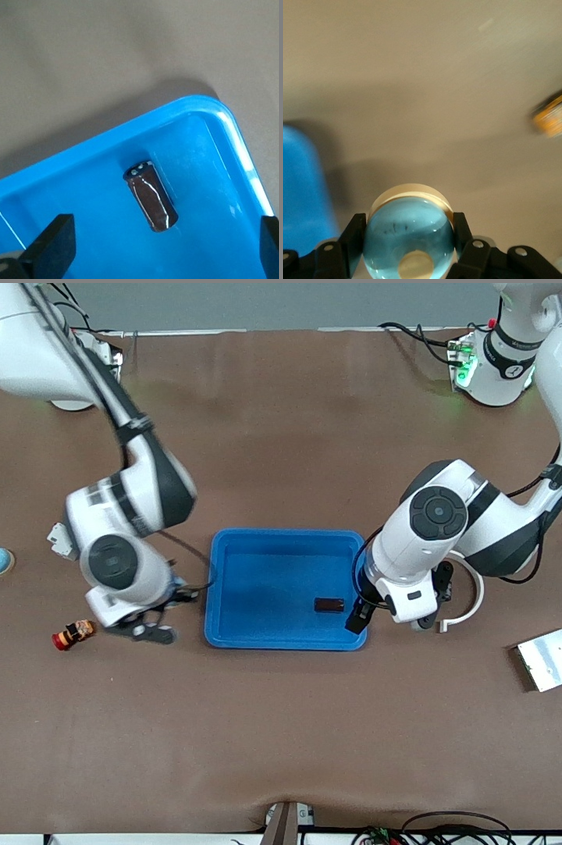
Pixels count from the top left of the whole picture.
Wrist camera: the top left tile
| forward gap from fingertips along the gripper's pointing direction to the capacitor located at (151, 195) (inches) | 4.5 |
| finger-to-tray located at (87, 146) gap (inches) | 4.9 |
| the capacitor located at (151, 195) left or right of hand | left |
